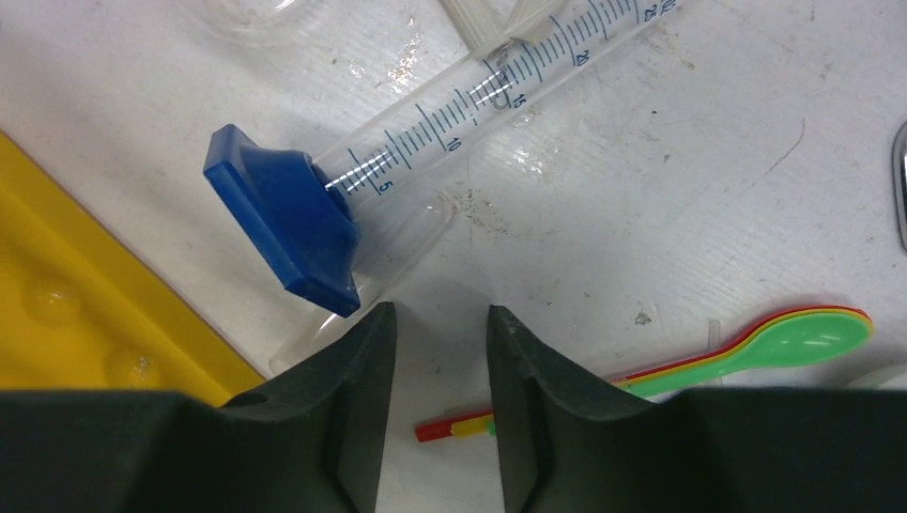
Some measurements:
Input: From this vantage point, how far off is the blue cap?
Output: About 10.5cm.
Input: Does aligning the hand with the blue cap involve moving right? Yes or no?
Output: No.
